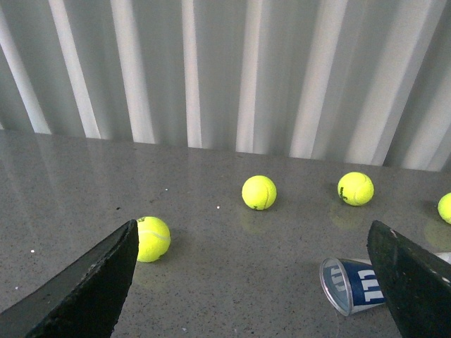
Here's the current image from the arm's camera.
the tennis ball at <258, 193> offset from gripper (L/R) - right by 5.5 cm
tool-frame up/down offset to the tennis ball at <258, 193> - down by 22.6 cm
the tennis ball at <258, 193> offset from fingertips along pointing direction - 35.8 cm
